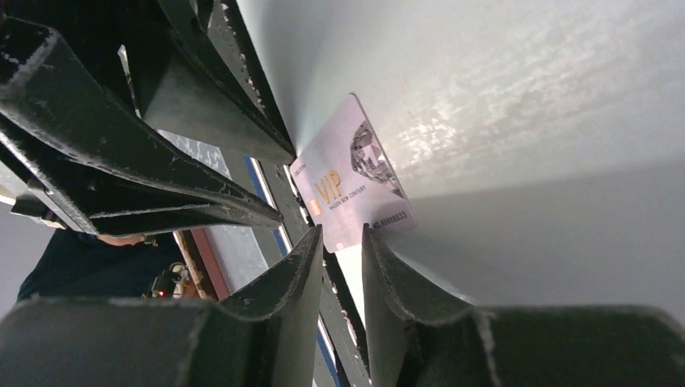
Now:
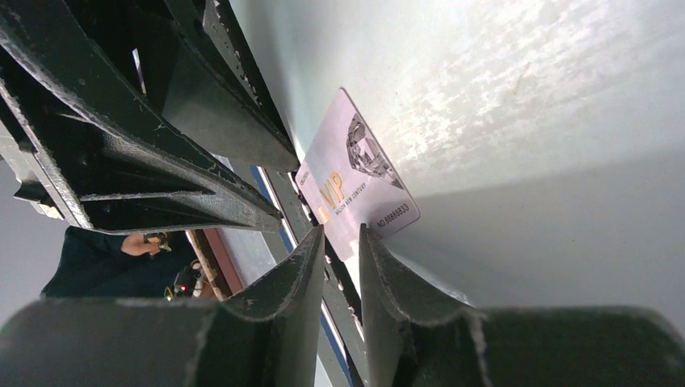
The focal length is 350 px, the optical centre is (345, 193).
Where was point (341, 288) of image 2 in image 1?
[335, 291]
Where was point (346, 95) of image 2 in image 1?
[356, 101]
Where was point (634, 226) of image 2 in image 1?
[626, 232]
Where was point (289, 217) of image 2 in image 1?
[285, 219]
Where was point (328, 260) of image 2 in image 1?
[324, 262]
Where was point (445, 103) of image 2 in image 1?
[452, 113]
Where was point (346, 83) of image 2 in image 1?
[357, 89]
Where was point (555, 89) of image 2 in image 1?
[558, 103]
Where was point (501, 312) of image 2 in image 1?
on the gripper
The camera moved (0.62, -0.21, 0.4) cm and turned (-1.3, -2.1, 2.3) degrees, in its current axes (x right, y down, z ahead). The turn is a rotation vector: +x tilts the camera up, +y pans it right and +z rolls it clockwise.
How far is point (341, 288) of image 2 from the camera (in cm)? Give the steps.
In image 1: (335, 291)
Lens distortion: small
Corrected for the turn = (335, 291) rotated by (1.3, 2.1, -2.3) degrees = (352, 283)
Parallax in x = 352 - 341 = 11 px
Pixels from centre = 352 - 345 = 7 px
Depth = (focal length * move right - pixels from centre * move ahead) / parallax = (350 * 0.62 - 7 * 0.4) / 11 = (217 - 2.8) / 11 = 214.2 / 11 = 19.5 cm
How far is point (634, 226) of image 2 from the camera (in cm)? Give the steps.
In image 1: (626, 232)
Lens distortion: small
Corrected for the turn = (626, 232) rotated by (1.3, 2.1, -2.3) degrees = (648, 213)
Parallax in x = 648 - 634 = 14 px
Pixels from centre = 648 - 345 = 303 px
Depth = (focal length * move right - pixels from centre * move ahead) / parallax = (350 * 0.62 - 303 * 0.4) / 14 = (217 - 121.2) / 14 = 95.8 / 14 = 6.8 cm
